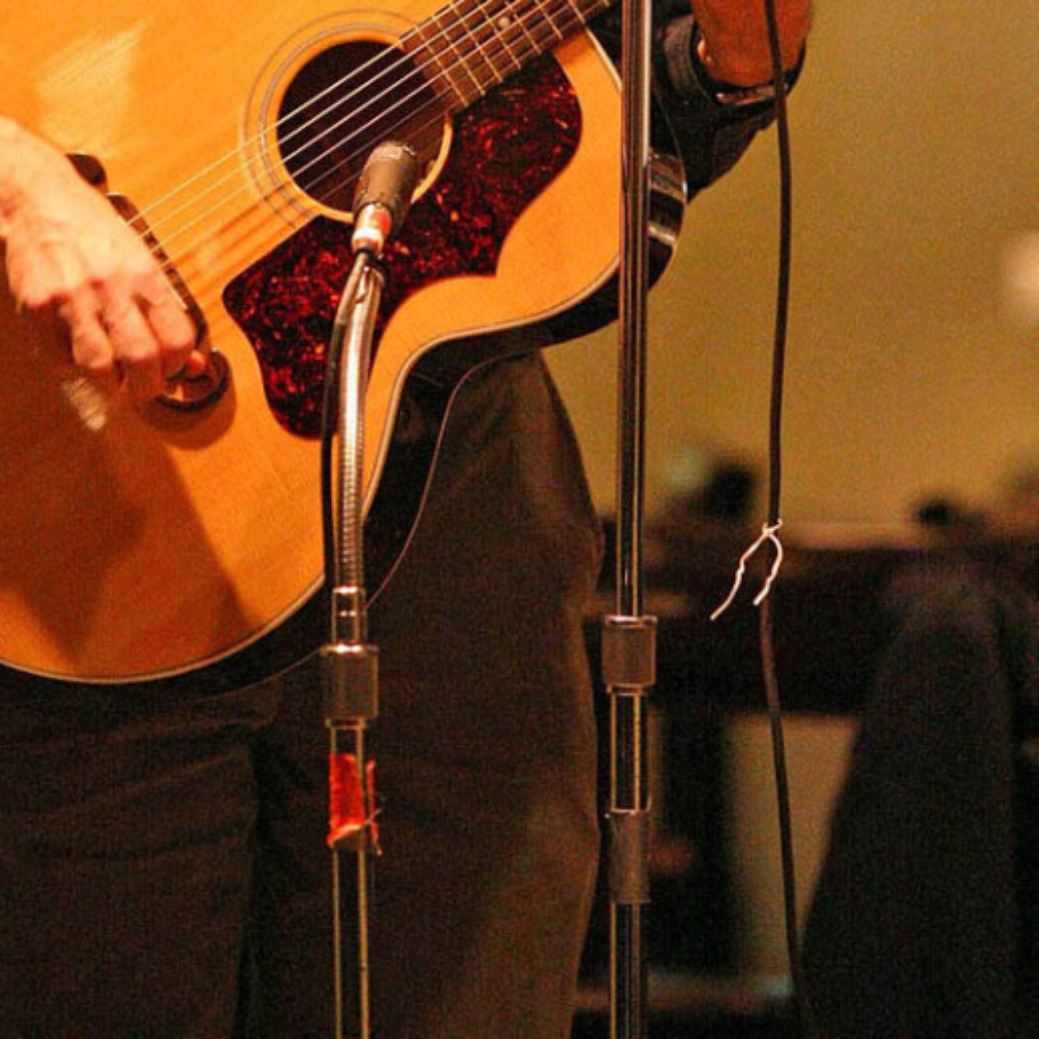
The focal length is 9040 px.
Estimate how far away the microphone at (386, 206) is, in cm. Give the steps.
Edges: (397, 142), (356, 255)
Actual size across the view: about 6.5 cm
Apparent size = sqrt((397 - 356)^2 + (255 - 142)^2) = 120 px
Depth = focal length * actual size / apparent size = 9040 * 6.5 / 120 = 489.7 cm
